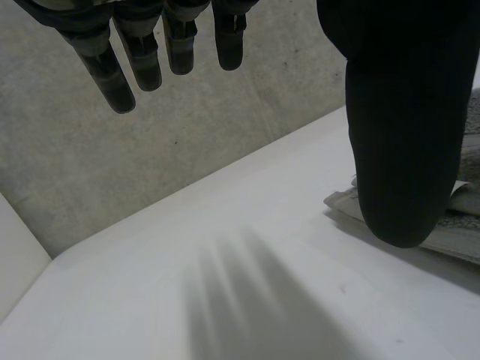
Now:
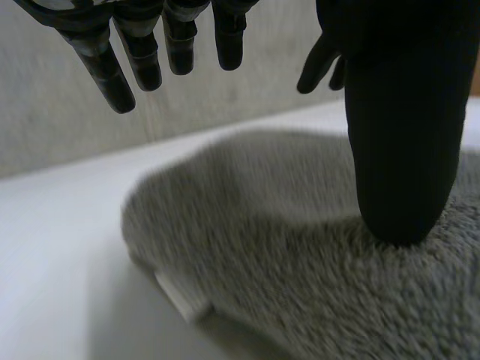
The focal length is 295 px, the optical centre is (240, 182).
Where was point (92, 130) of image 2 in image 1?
[222, 141]
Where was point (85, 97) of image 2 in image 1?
[212, 114]
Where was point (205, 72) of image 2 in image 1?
[307, 63]
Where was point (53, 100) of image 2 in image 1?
[189, 123]
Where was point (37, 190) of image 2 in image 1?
[202, 198]
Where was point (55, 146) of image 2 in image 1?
[197, 162]
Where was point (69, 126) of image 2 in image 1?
[204, 142]
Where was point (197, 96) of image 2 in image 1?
[304, 88]
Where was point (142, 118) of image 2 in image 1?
[260, 121]
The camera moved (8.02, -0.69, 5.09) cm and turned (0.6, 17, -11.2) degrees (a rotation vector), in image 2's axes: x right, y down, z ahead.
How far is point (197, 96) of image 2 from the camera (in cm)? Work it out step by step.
In image 1: (304, 88)
Lens distortion: small
Corrected for the turn = (304, 88) rotated by (-0.6, -17, 11.2) degrees = (232, 99)
Parallax in x = 232 - 197 = 35 px
Pixels from centre = 232 - 240 = -8 px
Depth = (focal length * move right - pixels from centre * move ahead) / parallax = (295 * 8.02 - (-8) * 5.09) / 35 = (2365.9 - (-40.72)) / 35 = 2406.62 / 35 = 68.8 cm
